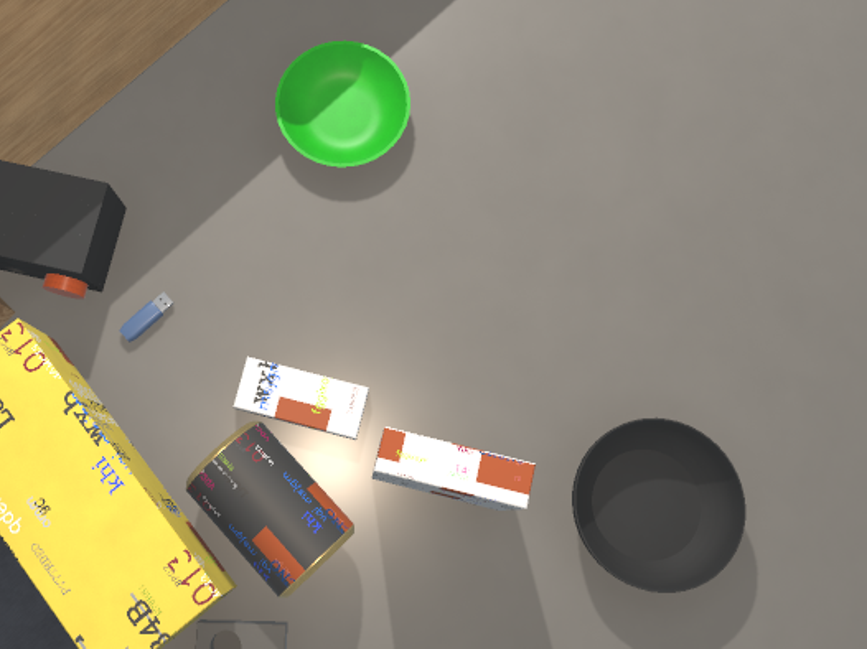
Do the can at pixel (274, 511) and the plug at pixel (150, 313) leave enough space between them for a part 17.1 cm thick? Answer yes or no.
no
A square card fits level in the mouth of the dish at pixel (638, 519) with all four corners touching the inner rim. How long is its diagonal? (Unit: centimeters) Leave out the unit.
12.1
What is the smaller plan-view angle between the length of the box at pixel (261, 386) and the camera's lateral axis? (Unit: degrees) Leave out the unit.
13
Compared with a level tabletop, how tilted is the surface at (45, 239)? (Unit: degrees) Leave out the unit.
0
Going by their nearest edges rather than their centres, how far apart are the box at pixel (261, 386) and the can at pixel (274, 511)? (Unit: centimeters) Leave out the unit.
1.1
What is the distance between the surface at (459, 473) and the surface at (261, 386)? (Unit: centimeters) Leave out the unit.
19.8
